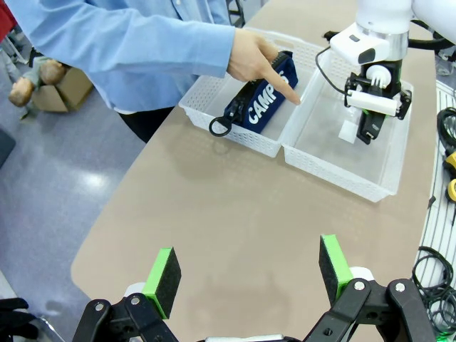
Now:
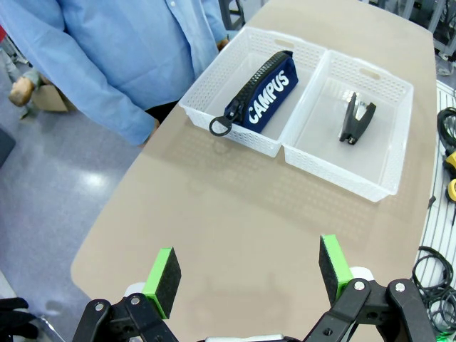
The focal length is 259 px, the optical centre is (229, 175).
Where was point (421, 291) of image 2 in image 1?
[421, 291]
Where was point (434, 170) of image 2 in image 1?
[434, 170]
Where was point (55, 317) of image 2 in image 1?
[55, 317]
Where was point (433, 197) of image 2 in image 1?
[433, 197]
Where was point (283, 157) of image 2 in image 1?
[283, 158]
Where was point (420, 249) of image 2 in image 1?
[419, 249]
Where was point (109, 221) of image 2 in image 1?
[109, 221]
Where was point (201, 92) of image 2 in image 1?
[201, 92]
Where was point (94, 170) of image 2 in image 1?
[94, 170]
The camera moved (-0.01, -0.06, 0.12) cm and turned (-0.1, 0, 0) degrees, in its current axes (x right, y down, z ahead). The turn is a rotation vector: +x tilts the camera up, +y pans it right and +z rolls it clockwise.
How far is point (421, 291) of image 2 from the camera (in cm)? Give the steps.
Same point in image 1: (421, 291)
Lens distortion: too large to triangulate
Estimated depth ≈ 44.1 cm
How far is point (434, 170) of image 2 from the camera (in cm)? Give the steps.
Same point in image 1: (434, 170)
Lens distortion: too large to triangulate
Estimated depth ≈ 57.6 cm
